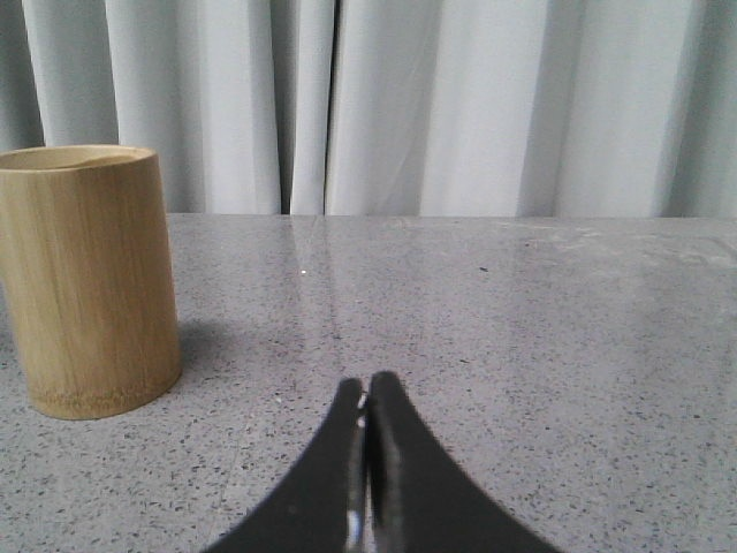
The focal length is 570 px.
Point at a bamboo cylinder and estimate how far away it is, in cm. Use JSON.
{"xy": [85, 262], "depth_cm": 26.2}
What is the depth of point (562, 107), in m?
0.673
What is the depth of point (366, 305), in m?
0.431
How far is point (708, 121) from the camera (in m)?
0.680
